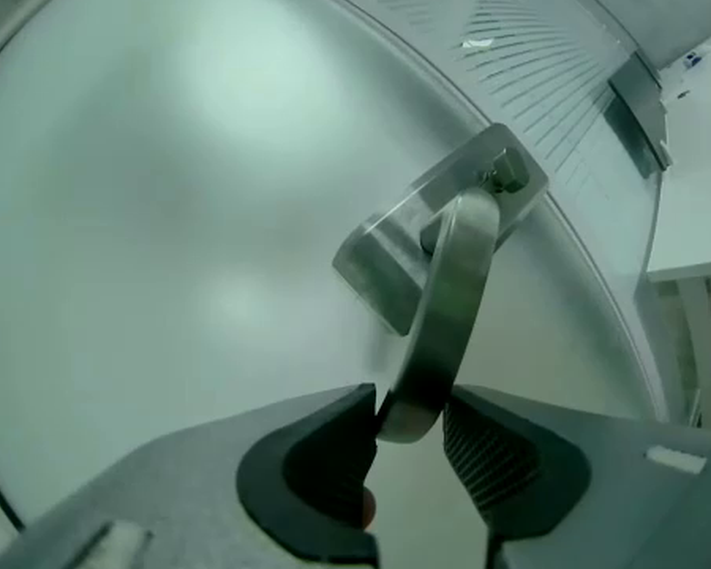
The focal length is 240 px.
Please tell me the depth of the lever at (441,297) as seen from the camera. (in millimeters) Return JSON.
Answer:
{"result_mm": 69}
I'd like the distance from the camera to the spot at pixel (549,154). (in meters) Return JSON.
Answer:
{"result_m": 0.221}
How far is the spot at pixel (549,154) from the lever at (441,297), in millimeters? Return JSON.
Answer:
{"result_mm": 322}
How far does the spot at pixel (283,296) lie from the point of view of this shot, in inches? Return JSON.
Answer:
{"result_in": 7.2}
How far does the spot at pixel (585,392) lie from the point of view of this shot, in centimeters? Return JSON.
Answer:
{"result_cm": 21.8}
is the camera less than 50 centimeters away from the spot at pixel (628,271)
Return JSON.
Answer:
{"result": true}
